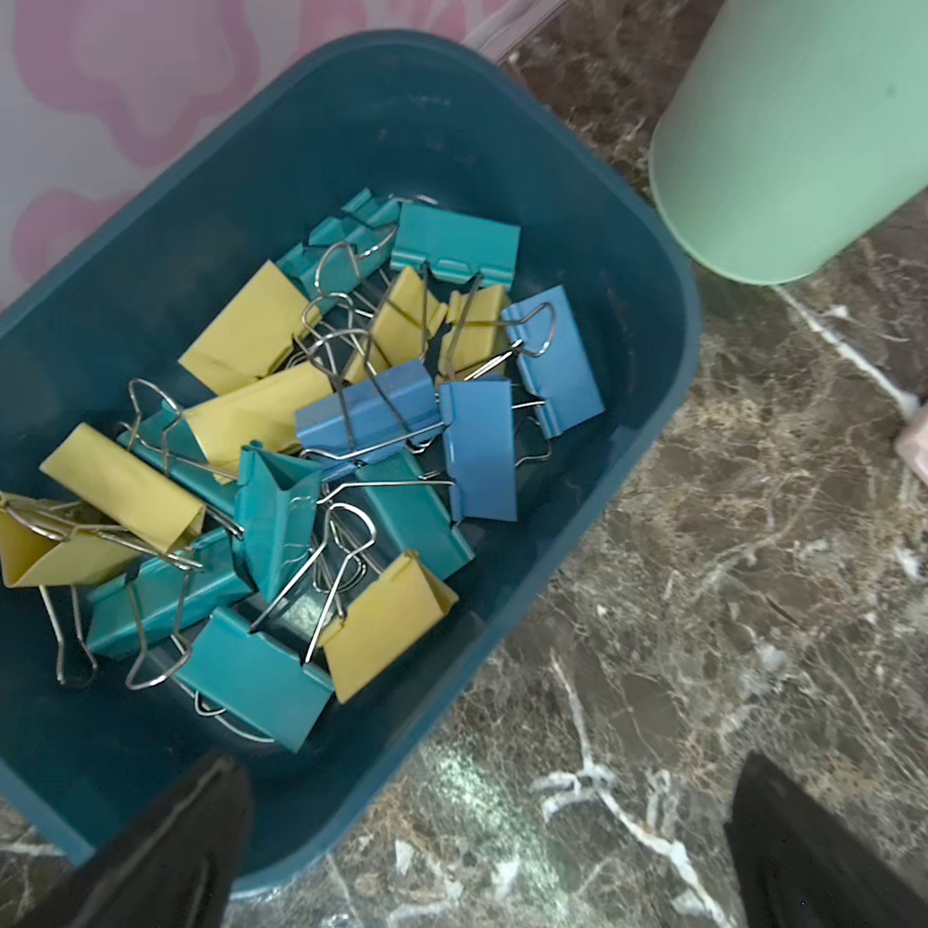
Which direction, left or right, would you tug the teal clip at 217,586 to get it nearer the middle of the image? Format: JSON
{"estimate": "right"}
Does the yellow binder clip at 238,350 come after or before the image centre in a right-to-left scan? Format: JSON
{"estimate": "after"}
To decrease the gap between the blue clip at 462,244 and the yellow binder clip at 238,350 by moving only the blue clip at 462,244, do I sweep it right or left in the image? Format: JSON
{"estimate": "left"}
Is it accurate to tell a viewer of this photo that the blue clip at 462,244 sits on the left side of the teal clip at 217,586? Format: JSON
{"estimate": "no"}
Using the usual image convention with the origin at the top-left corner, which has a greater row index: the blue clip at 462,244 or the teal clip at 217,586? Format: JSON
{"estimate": "the teal clip"}
